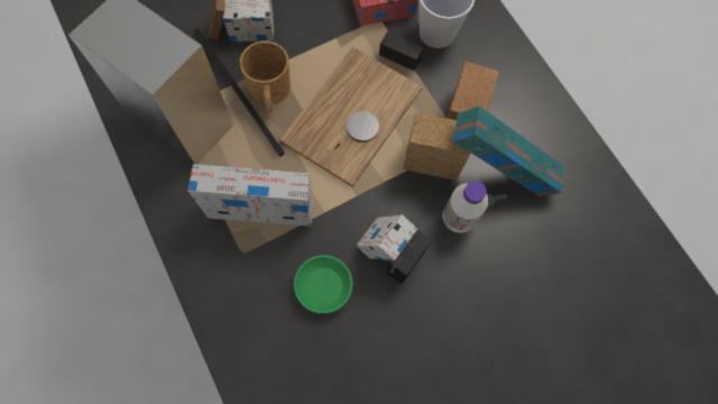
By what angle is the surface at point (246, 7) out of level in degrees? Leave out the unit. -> 0
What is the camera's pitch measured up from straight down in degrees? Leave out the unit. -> 19
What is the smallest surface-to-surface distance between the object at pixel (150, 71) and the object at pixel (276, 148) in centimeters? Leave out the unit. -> 3.4
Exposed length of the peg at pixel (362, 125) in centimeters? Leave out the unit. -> 0.9
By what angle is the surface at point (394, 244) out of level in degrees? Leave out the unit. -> 25
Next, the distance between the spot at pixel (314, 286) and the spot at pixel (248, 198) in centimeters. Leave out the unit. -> 17.3
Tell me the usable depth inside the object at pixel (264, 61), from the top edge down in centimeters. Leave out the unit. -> 7.4
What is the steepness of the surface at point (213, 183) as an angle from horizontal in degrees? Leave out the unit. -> 0
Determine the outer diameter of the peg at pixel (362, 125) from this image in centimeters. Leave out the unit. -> 5.3
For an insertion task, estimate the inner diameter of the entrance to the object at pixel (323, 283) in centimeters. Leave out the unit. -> 8.1
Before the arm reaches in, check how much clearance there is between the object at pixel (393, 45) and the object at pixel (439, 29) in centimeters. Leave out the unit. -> 2.8
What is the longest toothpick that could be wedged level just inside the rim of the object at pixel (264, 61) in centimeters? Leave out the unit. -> 7.1
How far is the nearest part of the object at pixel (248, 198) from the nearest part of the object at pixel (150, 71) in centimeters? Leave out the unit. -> 5.7
